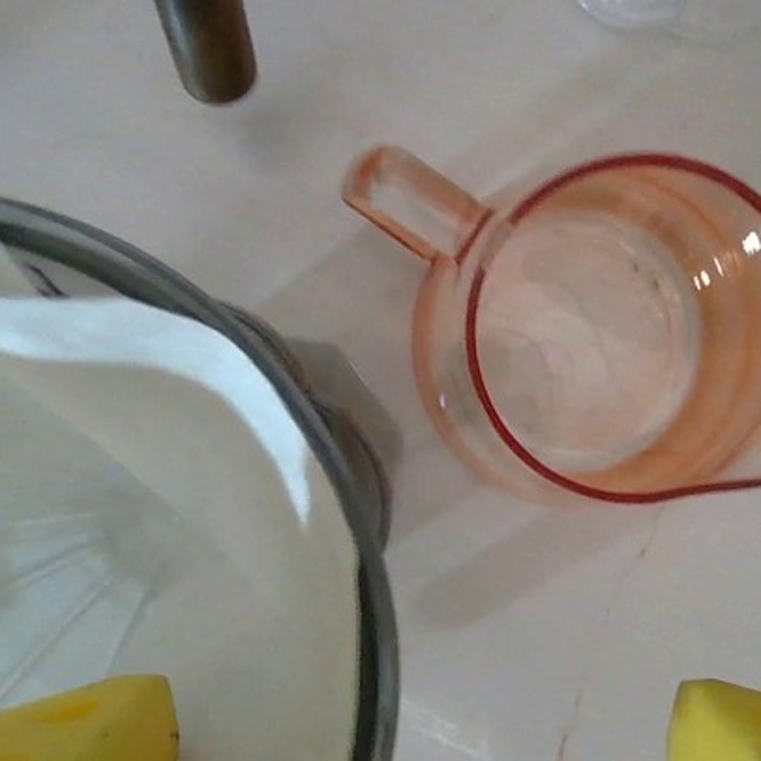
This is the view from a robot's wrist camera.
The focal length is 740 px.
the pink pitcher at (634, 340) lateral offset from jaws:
right: 7 cm
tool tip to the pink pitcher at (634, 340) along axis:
16 cm
